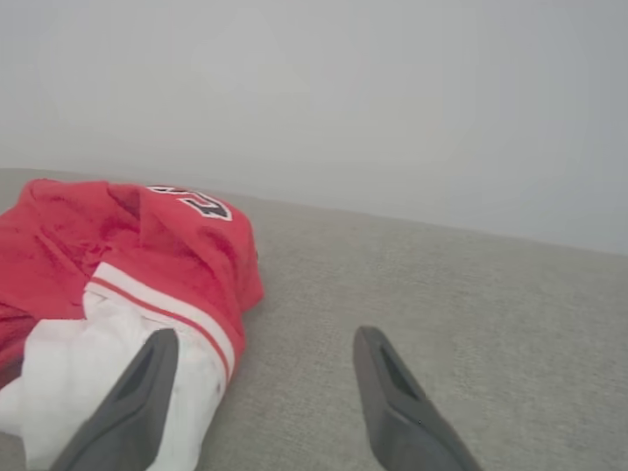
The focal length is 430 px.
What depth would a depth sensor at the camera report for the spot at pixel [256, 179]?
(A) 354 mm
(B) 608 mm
B
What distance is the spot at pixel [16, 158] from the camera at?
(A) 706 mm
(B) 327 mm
A
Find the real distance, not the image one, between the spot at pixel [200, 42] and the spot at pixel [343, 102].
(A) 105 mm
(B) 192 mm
B
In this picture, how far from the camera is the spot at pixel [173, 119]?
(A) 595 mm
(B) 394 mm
A
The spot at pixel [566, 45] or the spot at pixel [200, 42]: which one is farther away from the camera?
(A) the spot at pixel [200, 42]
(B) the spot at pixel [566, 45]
A
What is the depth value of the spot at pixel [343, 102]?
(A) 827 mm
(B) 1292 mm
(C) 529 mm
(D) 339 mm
C
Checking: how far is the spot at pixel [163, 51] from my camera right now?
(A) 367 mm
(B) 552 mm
B
